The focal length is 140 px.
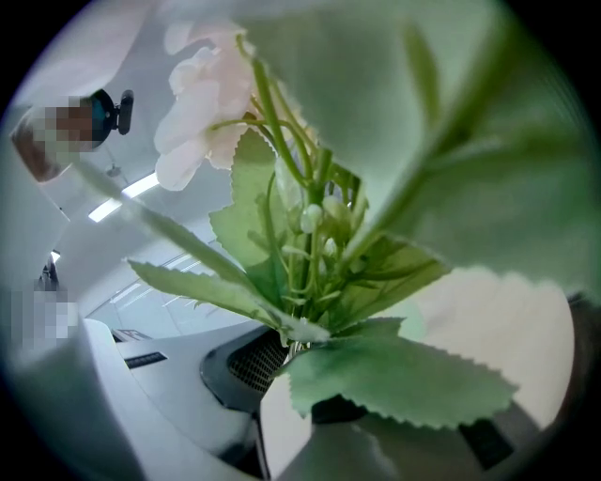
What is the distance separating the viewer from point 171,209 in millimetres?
2084

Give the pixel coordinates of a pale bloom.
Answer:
[202, 100]

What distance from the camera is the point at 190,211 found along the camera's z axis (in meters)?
2.268

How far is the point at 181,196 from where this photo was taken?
6.945ft
